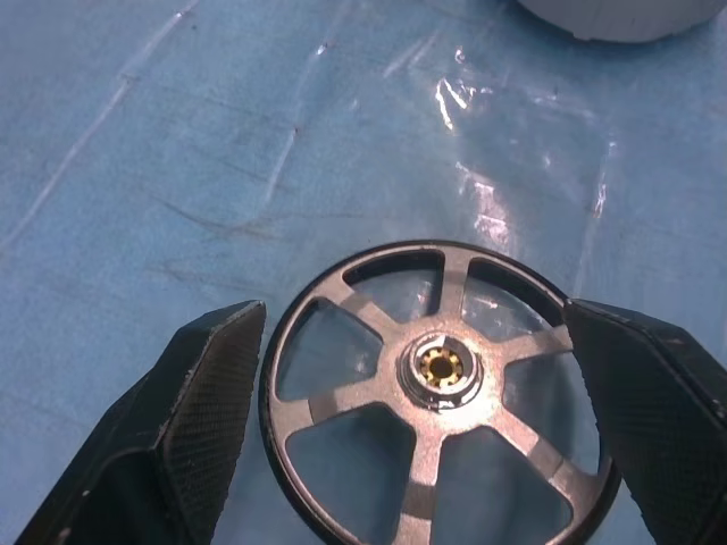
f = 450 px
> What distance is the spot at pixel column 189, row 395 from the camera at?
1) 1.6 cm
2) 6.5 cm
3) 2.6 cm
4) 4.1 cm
2
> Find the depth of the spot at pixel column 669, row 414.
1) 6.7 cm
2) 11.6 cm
1
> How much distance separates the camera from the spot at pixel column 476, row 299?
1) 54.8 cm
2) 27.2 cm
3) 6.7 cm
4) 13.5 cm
4
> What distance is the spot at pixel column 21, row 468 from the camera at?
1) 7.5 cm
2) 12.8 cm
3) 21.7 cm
2
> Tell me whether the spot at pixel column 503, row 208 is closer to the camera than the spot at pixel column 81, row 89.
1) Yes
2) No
1
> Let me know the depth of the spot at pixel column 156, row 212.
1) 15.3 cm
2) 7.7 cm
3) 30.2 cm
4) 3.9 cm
1
